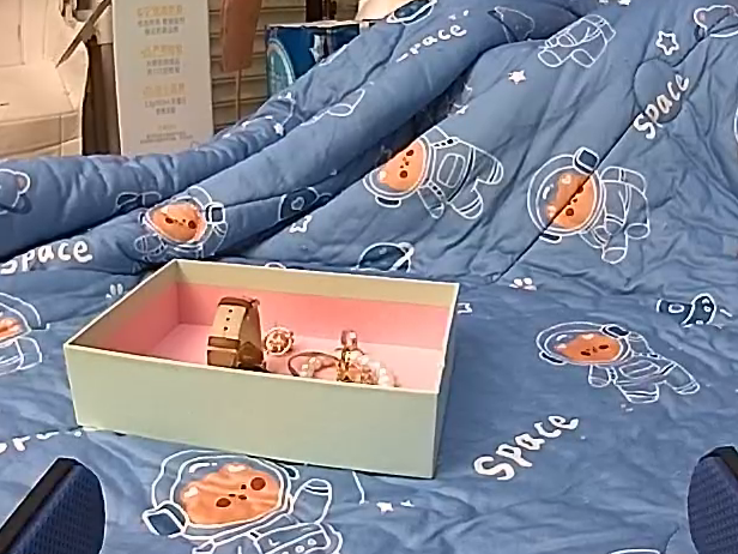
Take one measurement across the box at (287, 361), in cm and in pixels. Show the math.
Physical span ≈ 22.2 cm
Edges: (76, 335), (447, 382)
Span in the image = √((447 - 76)² + (382 - 335)²) = 374 px
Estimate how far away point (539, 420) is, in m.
0.400
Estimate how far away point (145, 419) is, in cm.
36.3
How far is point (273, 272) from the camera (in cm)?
48.9
